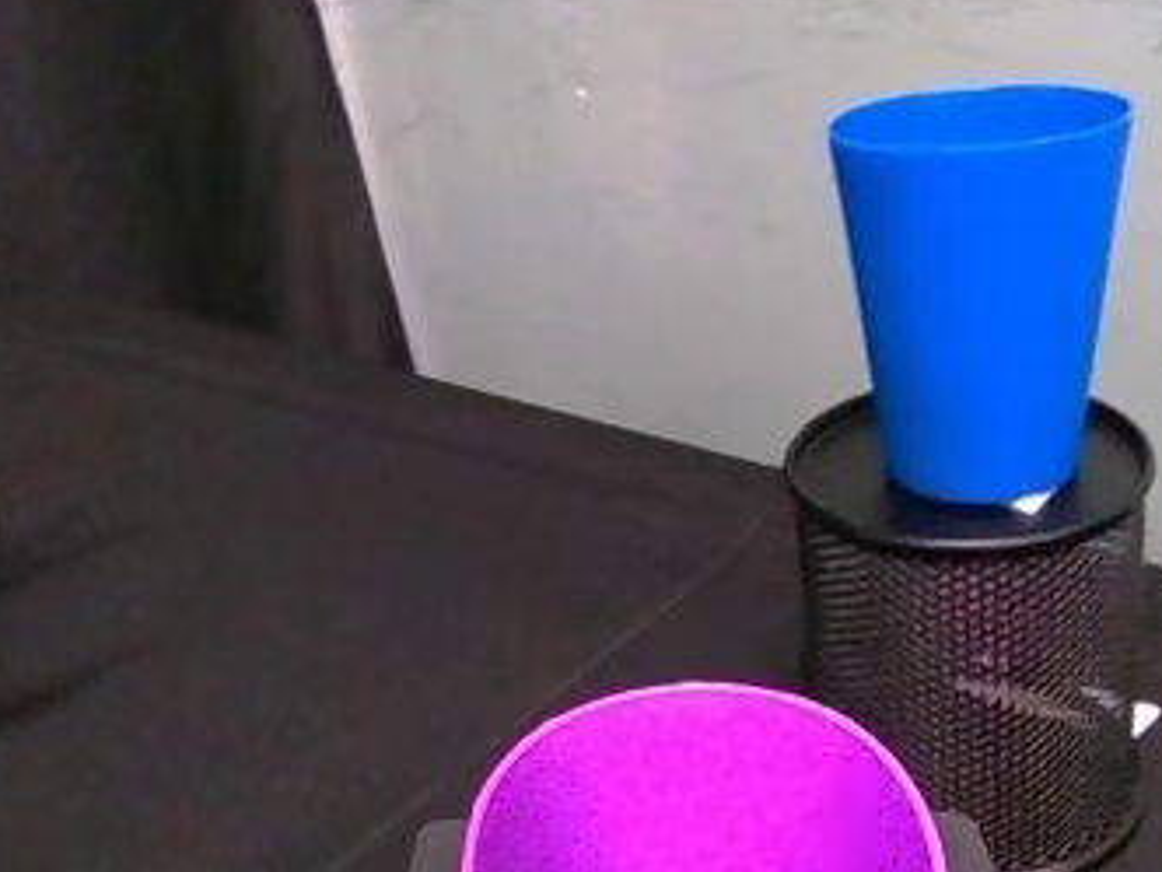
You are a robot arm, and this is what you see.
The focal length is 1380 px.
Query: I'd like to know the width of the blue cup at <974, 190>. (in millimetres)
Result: 50 mm.
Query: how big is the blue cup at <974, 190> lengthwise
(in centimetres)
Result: 9.7 cm.
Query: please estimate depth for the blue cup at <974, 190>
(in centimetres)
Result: 26.8 cm.
